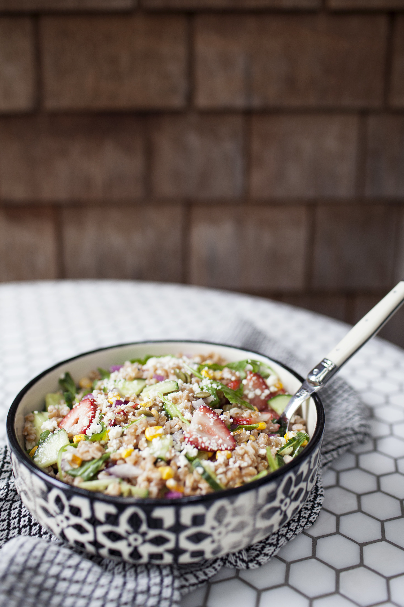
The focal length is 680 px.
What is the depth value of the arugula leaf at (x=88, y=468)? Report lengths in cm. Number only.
45.4

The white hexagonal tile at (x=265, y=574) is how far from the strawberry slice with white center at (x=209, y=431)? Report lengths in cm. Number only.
10.0

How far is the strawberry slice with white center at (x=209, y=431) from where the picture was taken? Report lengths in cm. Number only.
47.9

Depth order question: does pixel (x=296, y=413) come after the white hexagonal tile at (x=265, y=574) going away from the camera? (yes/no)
Yes

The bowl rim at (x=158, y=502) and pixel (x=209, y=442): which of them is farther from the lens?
pixel (x=209, y=442)

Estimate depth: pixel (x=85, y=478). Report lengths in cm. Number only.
44.9

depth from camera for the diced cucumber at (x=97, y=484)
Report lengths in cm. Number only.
43.9

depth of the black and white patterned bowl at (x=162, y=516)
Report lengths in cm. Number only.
40.5

